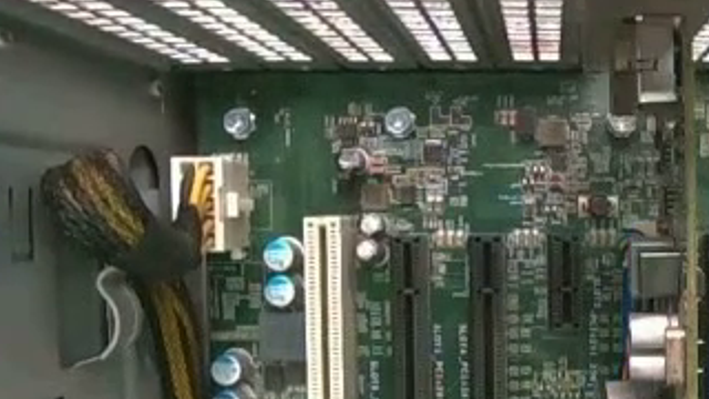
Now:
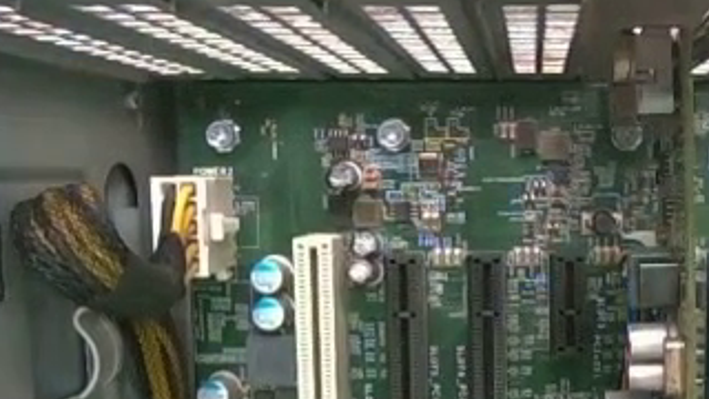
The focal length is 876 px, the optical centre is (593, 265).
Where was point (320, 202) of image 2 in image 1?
[329, 187]
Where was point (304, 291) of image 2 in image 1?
[314, 268]
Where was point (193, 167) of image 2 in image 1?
[212, 151]
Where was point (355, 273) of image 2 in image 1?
[362, 252]
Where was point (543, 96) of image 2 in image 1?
[542, 86]
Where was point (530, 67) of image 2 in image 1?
[528, 55]
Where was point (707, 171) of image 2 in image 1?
[699, 157]
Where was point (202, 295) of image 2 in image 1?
[218, 275]
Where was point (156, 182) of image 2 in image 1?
[175, 162]
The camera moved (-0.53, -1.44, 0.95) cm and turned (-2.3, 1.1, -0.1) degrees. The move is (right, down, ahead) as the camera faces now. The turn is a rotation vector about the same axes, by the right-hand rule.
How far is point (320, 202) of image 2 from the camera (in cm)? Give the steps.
Match in image 1: (329, 187)
Lens distortion: small
With the camera's turn undone = (329, 187) rotated by (2.3, -1.1, 0.1) degrees = (309, 150)
Shift in y = 150 - 202 = -52 px
Pixels from centre = 150 - 265 = -115 px
Depth = (focal length · move down - pixels from centre · move ahead) / shift = (876 · (-1.44) - (-115) · 0.95) / (-52) = (-1261.44 - (-109.25)) / (-52) = -1152.19 / (-52) = 22.2 cm
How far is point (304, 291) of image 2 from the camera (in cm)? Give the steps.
Match in image 1: (314, 268)
Lens distortion: small
With the camera's turn undone = (314, 268) rotated by (2.3, -1.1, 0.1) degrees = (295, 232)
Shift in y = 232 - 291 = -59 px
Pixels from centre = 232 - 265 = -33 px
Depth = (focal length · move down - pixels from centre · move ahead) / shift = (876 · (-1.44) - (-33) · 0.95) / (-59) = (-1261.44 - (-31.35)) / (-59) = -1230.09 / (-59) = 20.8 cm
